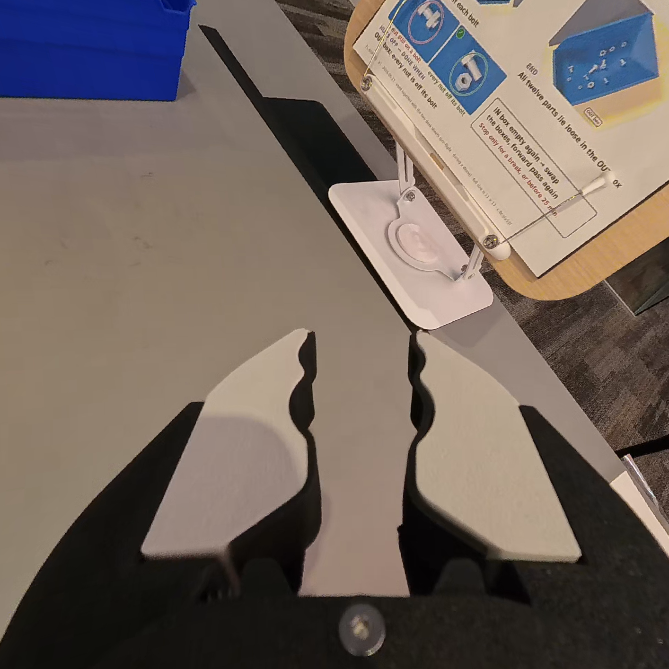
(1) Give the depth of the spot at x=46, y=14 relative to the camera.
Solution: About 351 millimeters from the camera.
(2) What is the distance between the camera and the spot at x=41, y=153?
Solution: About 372 millimeters.
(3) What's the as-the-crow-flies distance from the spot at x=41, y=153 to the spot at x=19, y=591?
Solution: Approximately 346 millimeters.
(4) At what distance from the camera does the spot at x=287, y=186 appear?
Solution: The spot at x=287, y=186 sits about 475 millimeters away.
